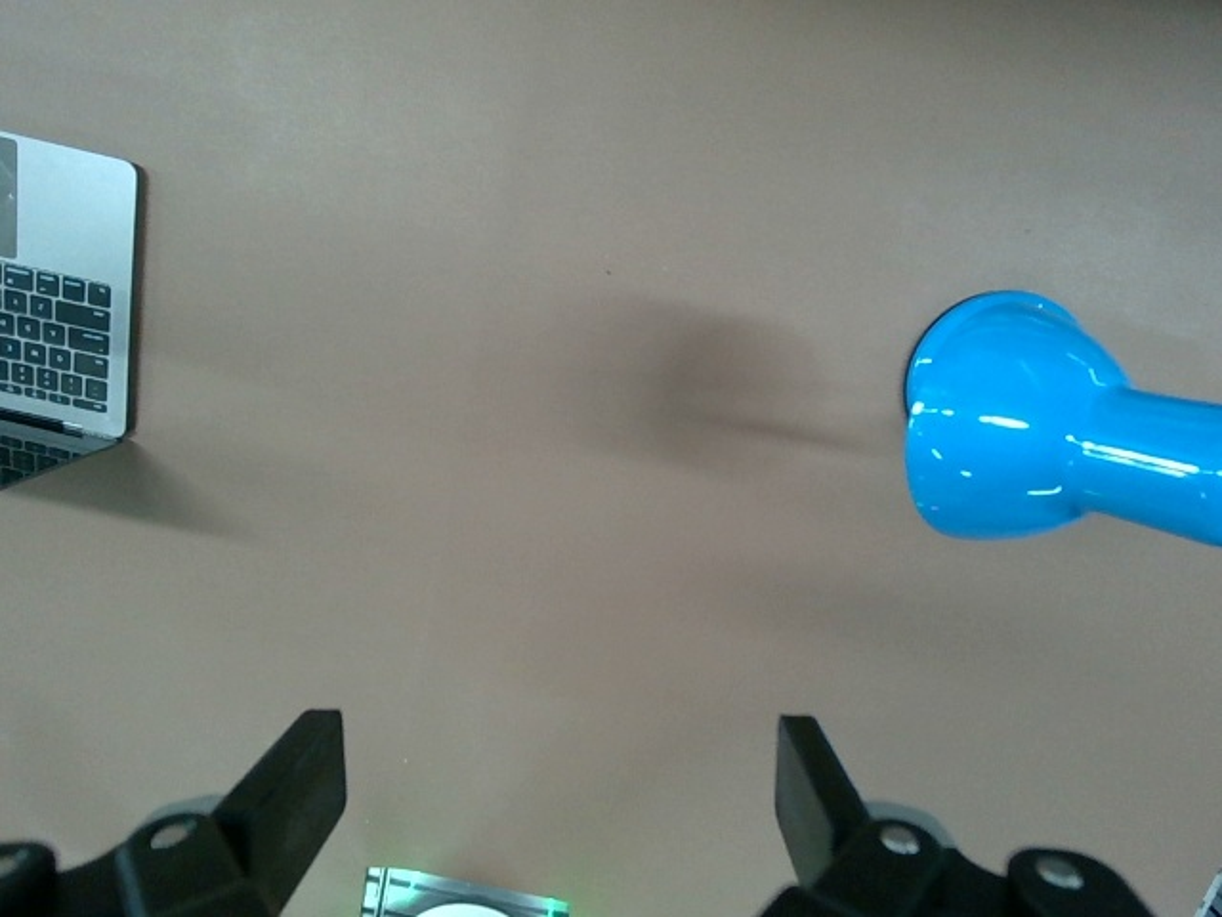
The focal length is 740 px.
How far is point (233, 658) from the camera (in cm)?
64.3
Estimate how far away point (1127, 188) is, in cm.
53.2
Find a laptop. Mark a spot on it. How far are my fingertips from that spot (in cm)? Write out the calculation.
Where the fingertips would meet: pixel (567, 730), depth ≈ 16.4 cm
Laptop: pixel (65, 199), depth ≈ 53.8 cm
Ahead = object depth − fingertip depth = 53.8 − 16.4 = 37.4 cm
Right of the fingertips ≈ -39.3 cm
Down from the fingertips ≈ -25.2 cm
Total distance = √(ahead² + right² + down²) = √(37.4² + (-39.3)² + (-25.2)²) = 59.8 cm
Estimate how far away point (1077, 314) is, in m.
0.56
